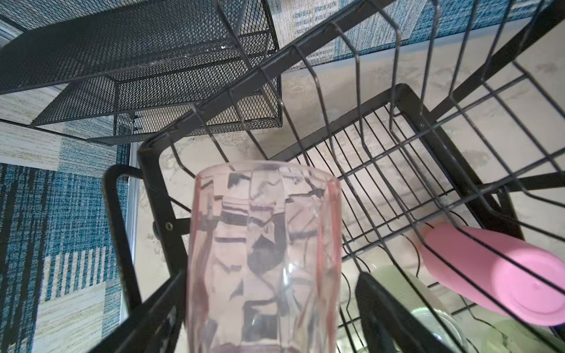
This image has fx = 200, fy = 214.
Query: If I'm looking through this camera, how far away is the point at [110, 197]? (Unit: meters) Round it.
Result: 0.10
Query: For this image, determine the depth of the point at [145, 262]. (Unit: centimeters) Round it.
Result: 40
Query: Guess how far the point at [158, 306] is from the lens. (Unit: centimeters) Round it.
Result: 7
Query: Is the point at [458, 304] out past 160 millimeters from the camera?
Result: Yep.
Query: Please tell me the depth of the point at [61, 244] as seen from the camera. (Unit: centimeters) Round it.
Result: 36
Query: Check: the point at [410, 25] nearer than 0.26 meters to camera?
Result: Nope.
